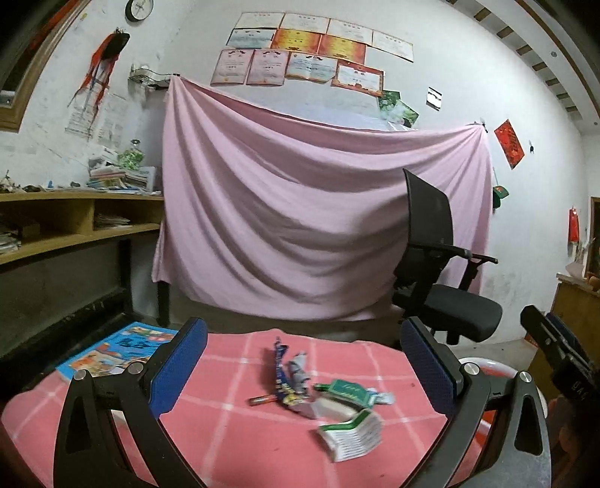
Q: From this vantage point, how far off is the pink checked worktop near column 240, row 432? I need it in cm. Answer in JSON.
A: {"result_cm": 17.2}
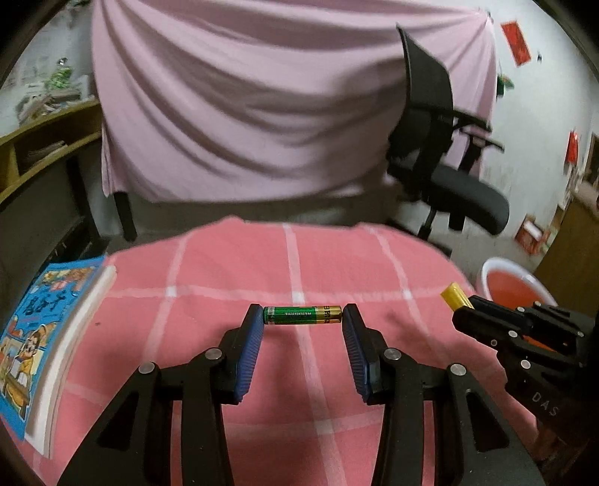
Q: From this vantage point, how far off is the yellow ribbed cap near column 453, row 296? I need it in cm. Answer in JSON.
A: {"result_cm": 13.5}
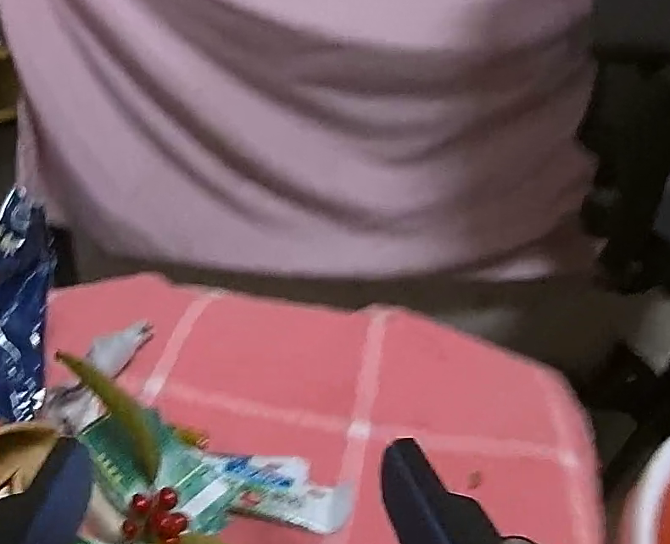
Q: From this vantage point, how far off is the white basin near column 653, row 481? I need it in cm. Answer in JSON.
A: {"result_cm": 21.9}
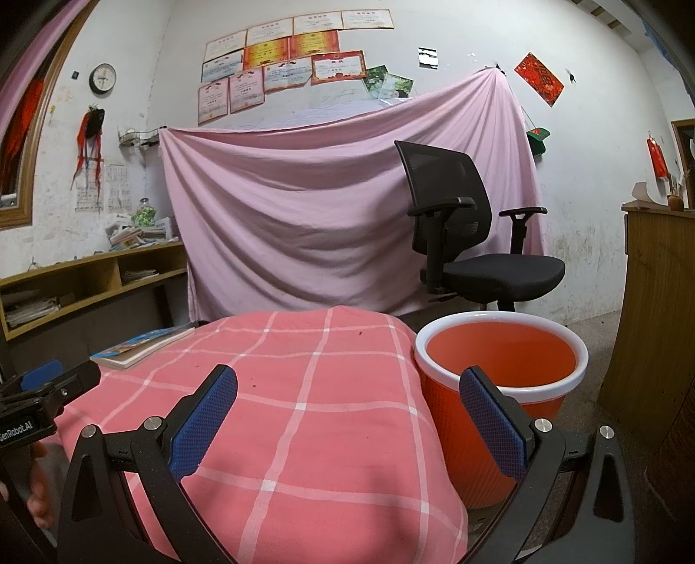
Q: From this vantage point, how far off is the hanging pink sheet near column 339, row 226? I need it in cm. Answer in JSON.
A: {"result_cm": 111.9}
